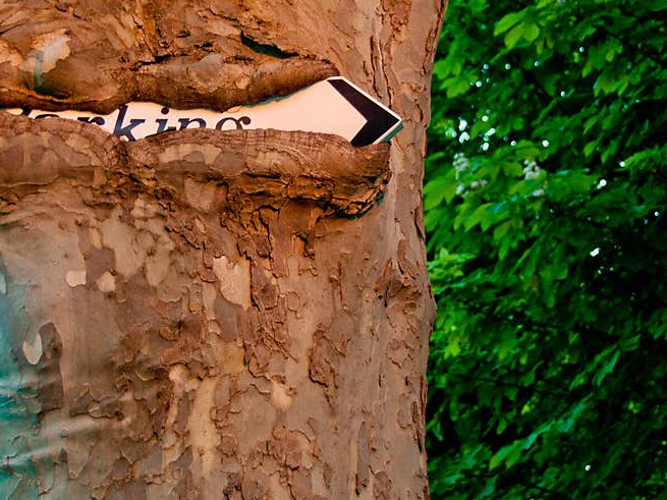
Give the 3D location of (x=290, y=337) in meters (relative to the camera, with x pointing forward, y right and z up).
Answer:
(1.83, -0.07, -0.14)

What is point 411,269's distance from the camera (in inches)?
82.1

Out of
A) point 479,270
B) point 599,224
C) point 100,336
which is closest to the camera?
point 100,336

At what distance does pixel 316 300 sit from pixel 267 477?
0.30 meters

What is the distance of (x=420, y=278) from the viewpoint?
211 cm

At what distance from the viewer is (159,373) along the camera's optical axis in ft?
5.73

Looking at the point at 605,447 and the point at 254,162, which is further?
the point at 605,447

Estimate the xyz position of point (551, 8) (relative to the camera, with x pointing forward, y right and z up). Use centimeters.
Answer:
(599, 116, 129)

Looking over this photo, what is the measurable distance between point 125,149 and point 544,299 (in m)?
4.58

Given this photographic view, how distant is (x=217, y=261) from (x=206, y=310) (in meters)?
0.08

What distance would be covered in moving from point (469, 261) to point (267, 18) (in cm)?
588

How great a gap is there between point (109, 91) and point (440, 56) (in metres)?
6.89

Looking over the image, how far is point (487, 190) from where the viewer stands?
19.9 ft

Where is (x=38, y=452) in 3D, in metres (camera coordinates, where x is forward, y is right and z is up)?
(1.76, -0.47, -0.32)

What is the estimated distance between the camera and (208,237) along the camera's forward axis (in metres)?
1.81

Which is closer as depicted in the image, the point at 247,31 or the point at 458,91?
the point at 247,31

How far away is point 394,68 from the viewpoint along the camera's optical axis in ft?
6.98

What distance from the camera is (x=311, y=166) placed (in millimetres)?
1833

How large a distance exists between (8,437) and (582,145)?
5.88 m

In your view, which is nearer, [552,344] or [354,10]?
[354,10]

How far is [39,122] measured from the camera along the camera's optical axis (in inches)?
70.3

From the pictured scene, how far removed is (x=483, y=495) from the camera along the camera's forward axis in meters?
6.56

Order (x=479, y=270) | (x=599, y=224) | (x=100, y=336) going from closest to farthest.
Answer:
(x=100, y=336) < (x=599, y=224) < (x=479, y=270)
